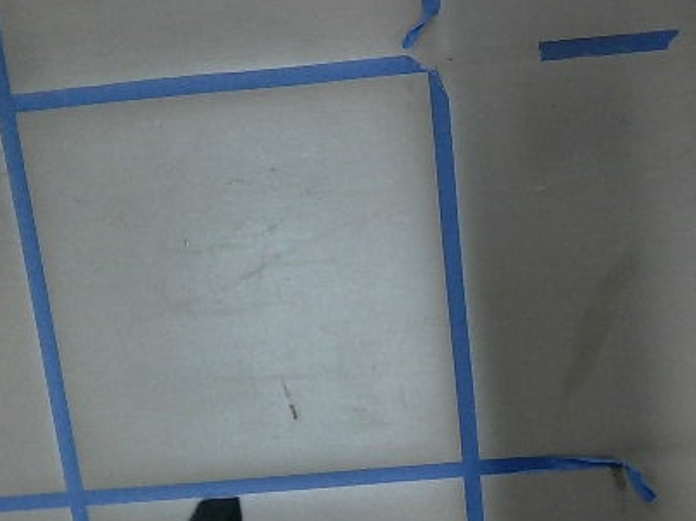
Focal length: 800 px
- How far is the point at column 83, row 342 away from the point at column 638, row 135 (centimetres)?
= 34.1
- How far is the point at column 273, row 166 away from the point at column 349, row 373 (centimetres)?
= 12.9
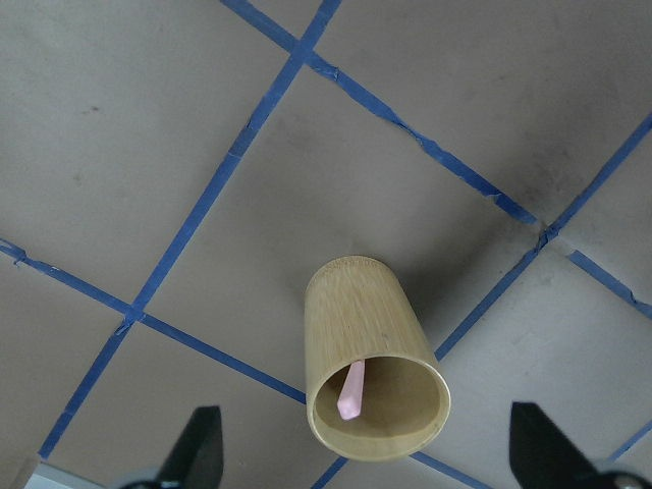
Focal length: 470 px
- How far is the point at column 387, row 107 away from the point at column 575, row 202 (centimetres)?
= 16.7
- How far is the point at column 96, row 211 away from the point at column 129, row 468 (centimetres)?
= 25.6
